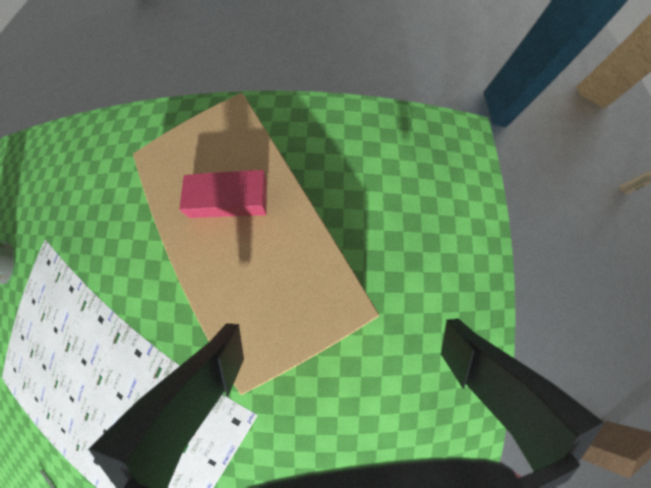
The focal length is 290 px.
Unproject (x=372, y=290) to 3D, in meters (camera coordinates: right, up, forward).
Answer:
(0.038, -0.038, 0.232)

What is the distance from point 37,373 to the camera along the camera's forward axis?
0.186 m

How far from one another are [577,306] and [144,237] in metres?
1.621

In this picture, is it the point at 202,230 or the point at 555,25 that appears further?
the point at 555,25

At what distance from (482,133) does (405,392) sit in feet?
0.905

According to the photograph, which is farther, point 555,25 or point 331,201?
point 555,25

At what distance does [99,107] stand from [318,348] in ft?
5.549

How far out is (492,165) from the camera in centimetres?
26.7

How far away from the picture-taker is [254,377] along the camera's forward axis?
167 millimetres

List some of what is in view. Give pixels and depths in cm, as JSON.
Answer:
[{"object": "block", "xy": [224, 194], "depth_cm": 17.1}, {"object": "box", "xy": [251, 254], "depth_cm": 18.3}]

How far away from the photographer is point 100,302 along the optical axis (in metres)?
0.212

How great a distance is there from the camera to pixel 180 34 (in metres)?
1.213

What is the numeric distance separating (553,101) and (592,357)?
1.530m

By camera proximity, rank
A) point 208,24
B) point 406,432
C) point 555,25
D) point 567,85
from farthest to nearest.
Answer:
point 567,85, point 208,24, point 555,25, point 406,432

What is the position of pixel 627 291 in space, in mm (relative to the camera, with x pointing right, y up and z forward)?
(1814, -284, 1058)

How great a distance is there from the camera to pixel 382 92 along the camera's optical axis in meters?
1.169

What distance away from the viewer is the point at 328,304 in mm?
180

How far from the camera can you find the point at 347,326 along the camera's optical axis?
17.7 cm
